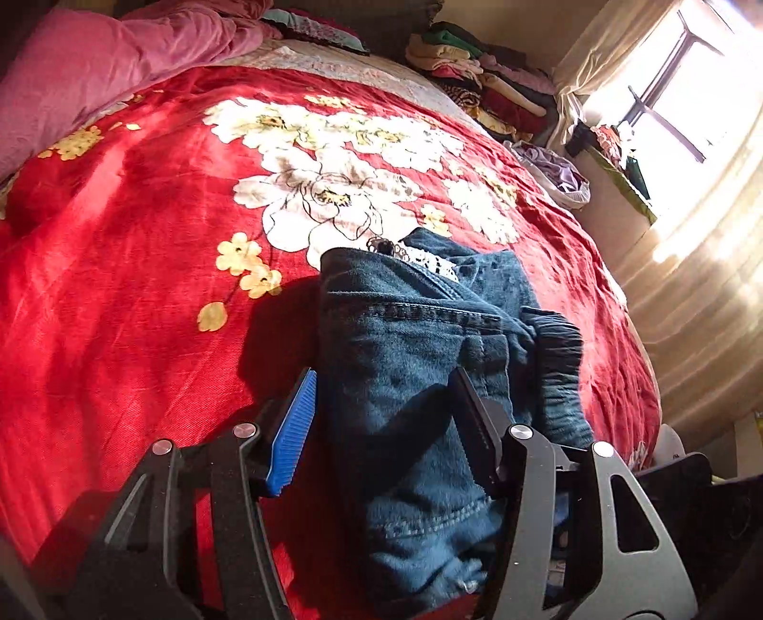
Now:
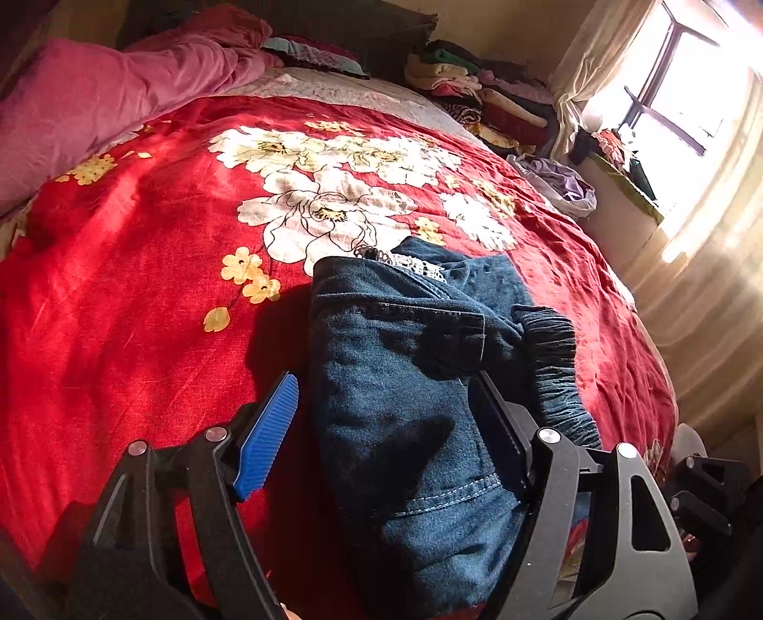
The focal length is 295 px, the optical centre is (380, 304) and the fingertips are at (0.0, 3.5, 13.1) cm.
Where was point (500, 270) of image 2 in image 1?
[507, 268]
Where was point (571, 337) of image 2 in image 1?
[579, 345]
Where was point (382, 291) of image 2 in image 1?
[399, 290]
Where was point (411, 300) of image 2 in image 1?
[432, 300]
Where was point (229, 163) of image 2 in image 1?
[225, 137]
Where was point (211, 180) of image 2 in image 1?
[205, 155]
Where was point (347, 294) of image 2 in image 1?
[363, 293]
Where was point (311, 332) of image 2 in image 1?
[321, 332]
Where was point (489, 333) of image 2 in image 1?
[506, 335]
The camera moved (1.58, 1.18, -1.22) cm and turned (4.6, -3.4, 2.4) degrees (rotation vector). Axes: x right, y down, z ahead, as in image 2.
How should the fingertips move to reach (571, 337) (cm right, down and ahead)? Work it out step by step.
In image 1: (579, 345)
Lens distortion: too large to triangulate
Depth ≈ 14.2 cm
Right of the camera ≈ 10.9 cm
Down from the camera ≈ 1.9 cm
From the fingertips = (right, down, depth) − fingertips = (10.9, 1.9, 14.2) − (0.0, 3.5, 13.1) = (10.9, -1.6, 1.1) cm
Would closing now pinch that exact spot? no
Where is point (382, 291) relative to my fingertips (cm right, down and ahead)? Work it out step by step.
In image 1: (399, 290)
Lens distortion: small
Without the rotation = (399, 290) rotated by (-4.6, 3.4, -2.4) degrees = (417, 313)
Parallax in x = 417 − 382 = 35 px
Pixels from centre = 417 − 380 = 37 px
Depth = (focal length × move right − pixels from centre × move ahead) ÷ parallax = (295 × 1.58 − 37 × (-1.22)) ÷ 35 = (466.1 − (-45.14)) ÷ 35 = 511.24 ÷ 35 = 14.6 cm
Right of the camera = (x − centre x) × depth ÷ focal length = (382 − 380) × 14.6 ÷ 295 = 0.1 cm
Down from the camera = (y − centre y) × depth ÷ focal length = (291 − 304) × 14.6 ÷ 295 = -0.6 cm
From the fingertips = (right, down, depth) − fingertips = (0.1, -0.6, 14.6) − (0.0, 3.5, 13.1) = (0.1, -4.1, 1.5) cm
Would closing now pinch that exact spot? no
